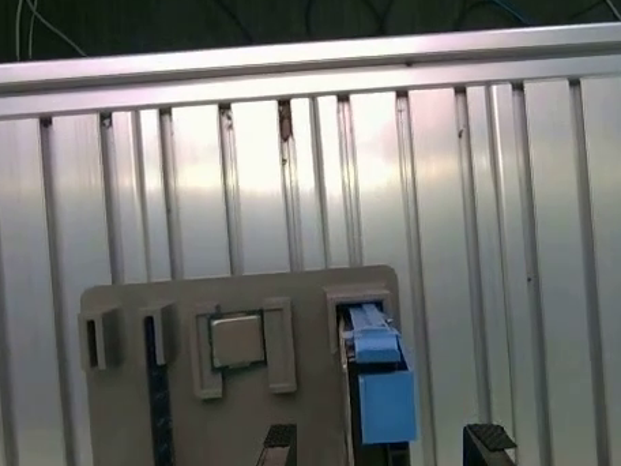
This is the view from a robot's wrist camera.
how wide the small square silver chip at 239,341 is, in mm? Around 31 millimetres, I'd say.
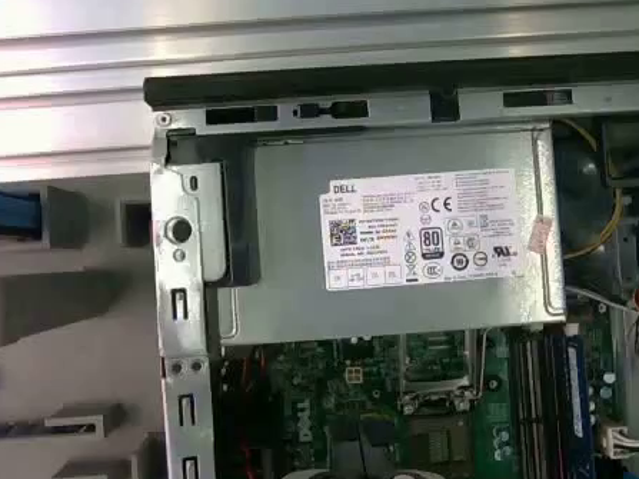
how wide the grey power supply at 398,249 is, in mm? Around 108 millimetres, I'd say.
